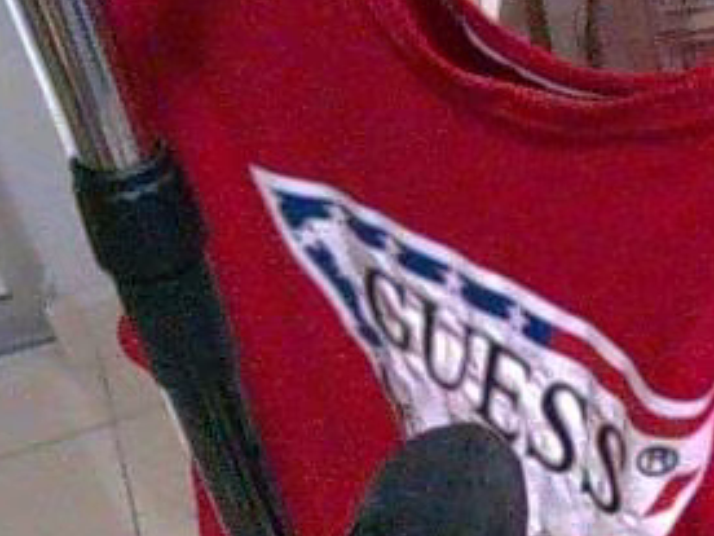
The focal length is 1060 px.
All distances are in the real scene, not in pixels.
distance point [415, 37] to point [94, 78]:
0.10 metres
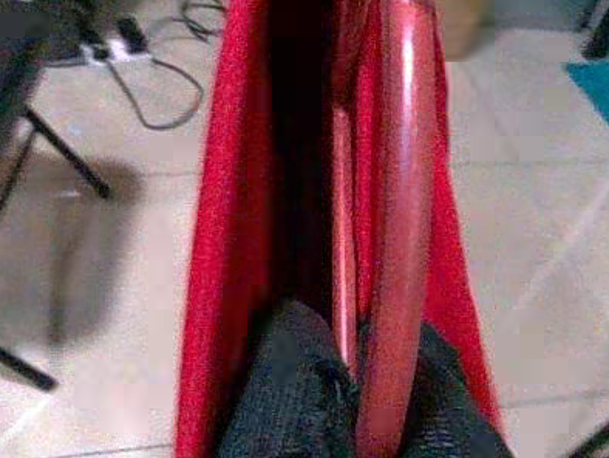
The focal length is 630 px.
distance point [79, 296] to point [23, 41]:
0.39 metres
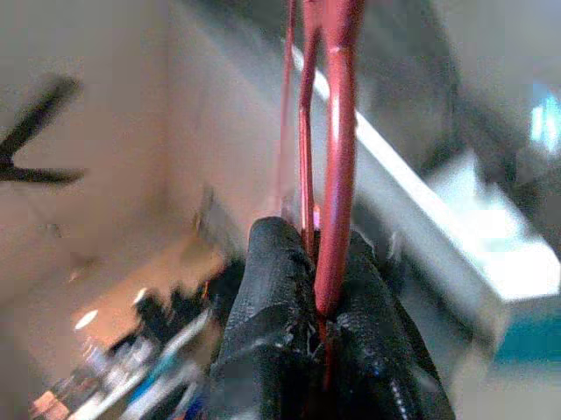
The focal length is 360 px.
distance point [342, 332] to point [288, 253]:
0.02 metres
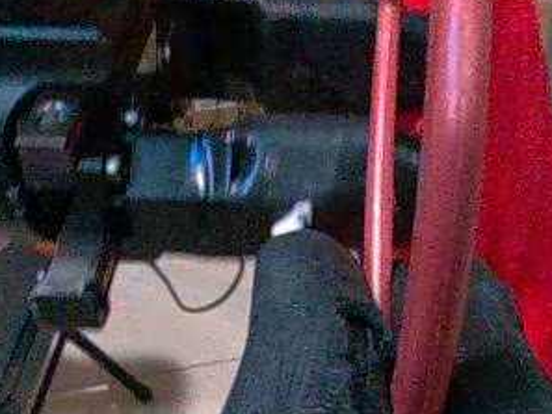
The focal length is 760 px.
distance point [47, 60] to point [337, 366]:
0.10 metres
